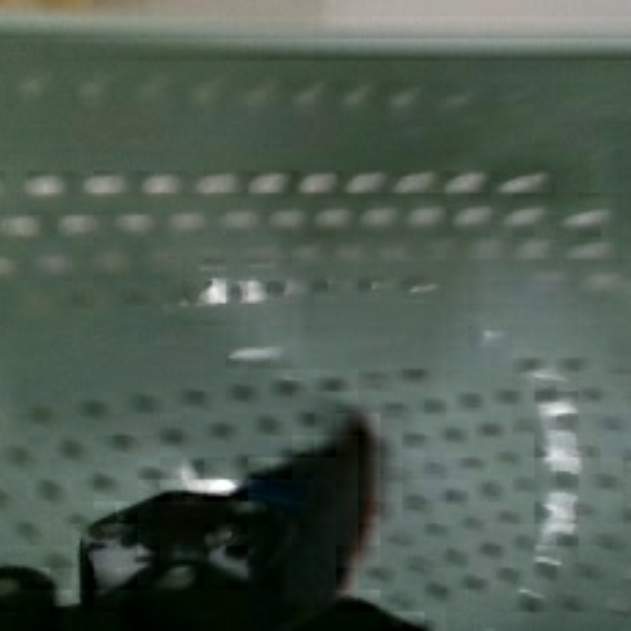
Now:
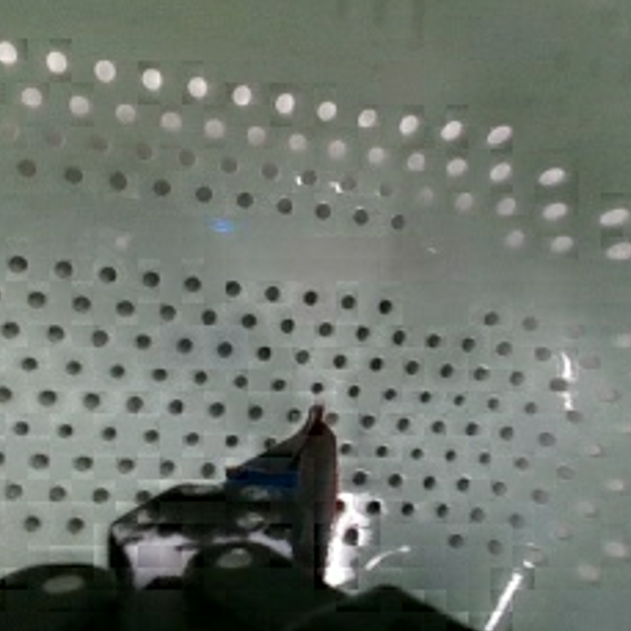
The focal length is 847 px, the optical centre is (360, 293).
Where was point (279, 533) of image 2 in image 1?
on the gripper
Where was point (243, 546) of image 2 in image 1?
on the gripper
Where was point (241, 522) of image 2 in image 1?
on the gripper
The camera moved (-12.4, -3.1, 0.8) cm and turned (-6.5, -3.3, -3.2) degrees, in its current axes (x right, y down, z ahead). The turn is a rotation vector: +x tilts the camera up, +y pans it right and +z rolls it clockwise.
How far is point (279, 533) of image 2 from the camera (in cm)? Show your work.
In image 1: it moves with the camera, so can't triangulate
Depth ≈ 11.1 cm
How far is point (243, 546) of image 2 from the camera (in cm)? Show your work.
In image 1: it moves with the camera, so can't triangulate
Depth ≈ 10.4 cm
